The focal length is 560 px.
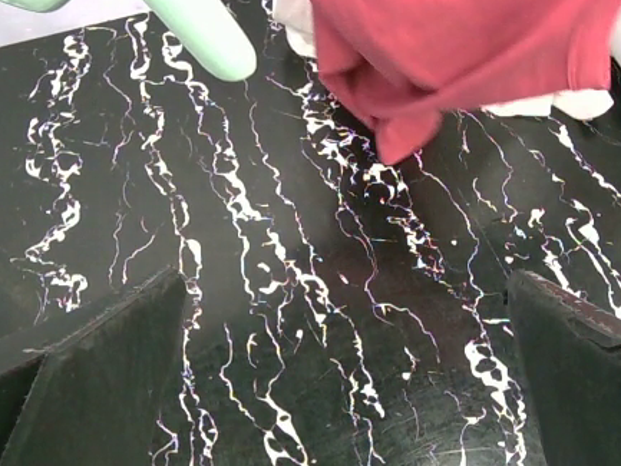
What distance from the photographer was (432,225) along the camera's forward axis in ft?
1.616

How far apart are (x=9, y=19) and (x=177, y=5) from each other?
647mm

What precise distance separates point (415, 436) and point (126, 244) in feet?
0.959

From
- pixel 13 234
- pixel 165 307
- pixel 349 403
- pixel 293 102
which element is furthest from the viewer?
pixel 293 102

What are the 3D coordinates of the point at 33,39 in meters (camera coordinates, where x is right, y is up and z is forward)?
(-0.316, 0.222, 0.653)

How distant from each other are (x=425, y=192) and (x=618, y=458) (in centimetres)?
43.3

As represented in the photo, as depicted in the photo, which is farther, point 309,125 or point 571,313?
point 309,125

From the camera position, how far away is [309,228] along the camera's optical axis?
501 millimetres

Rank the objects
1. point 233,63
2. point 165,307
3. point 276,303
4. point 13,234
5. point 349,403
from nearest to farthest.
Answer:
1. point 233,63
2. point 165,307
3. point 349,403
4. point 276,303
5. point 13,234

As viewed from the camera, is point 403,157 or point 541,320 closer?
point 541,320

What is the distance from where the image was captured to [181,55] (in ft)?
2.049

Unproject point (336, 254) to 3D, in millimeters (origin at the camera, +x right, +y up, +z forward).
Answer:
(23, -18, 486)

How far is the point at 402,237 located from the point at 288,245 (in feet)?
0.327

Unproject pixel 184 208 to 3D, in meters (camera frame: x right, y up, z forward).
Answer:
(-0.115, 0.023, 0.522)

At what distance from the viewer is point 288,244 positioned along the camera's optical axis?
0.494 m

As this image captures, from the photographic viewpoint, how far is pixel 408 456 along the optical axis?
401 millimetres

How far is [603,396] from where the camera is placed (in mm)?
92

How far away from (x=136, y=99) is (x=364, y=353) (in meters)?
0.359

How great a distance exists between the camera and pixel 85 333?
10.4 cm

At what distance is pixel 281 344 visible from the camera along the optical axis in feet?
1.476

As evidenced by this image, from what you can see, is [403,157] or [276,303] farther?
[403,157]

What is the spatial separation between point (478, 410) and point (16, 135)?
509mm

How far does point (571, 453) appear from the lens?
10.7 centimetres
